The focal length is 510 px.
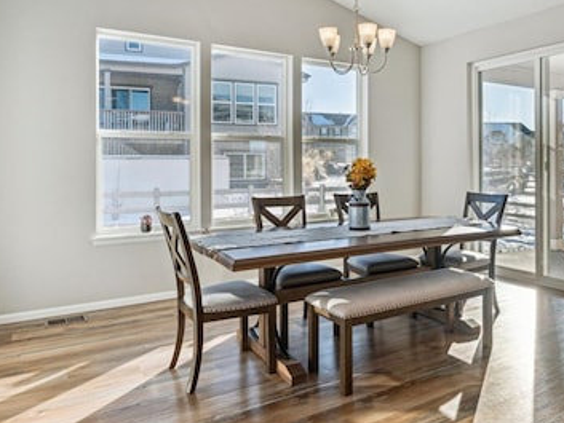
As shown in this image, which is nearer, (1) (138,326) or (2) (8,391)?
(2) (8,391)

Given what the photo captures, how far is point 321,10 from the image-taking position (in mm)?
5083

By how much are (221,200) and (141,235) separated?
76 cm

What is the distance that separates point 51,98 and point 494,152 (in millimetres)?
4049

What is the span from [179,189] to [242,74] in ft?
4.01

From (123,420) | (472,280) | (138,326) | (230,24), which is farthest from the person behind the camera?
(230,24)

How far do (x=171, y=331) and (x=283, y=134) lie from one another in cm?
218

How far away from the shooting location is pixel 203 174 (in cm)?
469

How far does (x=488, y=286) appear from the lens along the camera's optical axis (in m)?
3.06

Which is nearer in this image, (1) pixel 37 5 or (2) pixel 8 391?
(2) pixel 8 391

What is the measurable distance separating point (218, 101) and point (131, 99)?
74cm

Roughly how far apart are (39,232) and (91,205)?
0.41 m

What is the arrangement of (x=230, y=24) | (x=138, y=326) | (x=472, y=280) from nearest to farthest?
(x=472, y=280), (x=138, y=326), (x=230, y=24)

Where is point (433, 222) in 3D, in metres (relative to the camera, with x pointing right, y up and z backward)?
(1.18, -0.08, -3.80)

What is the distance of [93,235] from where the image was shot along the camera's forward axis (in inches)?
170

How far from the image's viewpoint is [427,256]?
3.74m

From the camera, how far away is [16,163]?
4.06 metres

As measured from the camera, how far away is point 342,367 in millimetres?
2663

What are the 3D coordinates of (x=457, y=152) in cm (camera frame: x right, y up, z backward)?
(192, 65, -531)

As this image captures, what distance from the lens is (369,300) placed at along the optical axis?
2756 millimetres

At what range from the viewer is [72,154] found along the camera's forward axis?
422cm

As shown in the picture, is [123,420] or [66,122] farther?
[66,122]

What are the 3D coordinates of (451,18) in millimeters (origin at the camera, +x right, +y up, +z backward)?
(1717, 1964, -4870)
